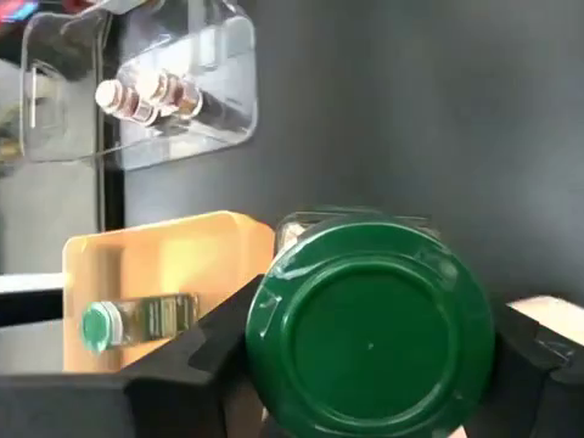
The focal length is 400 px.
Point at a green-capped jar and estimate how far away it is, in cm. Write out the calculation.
Location: (370, 341)
Edge pixels: (246, 325), (493, 325)
Size in the image = 493 - 246 = 247 px
True size ≈ 4.4 cm
Depth = focal length × true size / size in the image = 400 × 4.4 / 247 = 7.1 cm
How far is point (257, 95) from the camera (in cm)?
41.6
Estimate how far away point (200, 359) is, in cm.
6.1
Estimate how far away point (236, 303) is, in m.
0.085
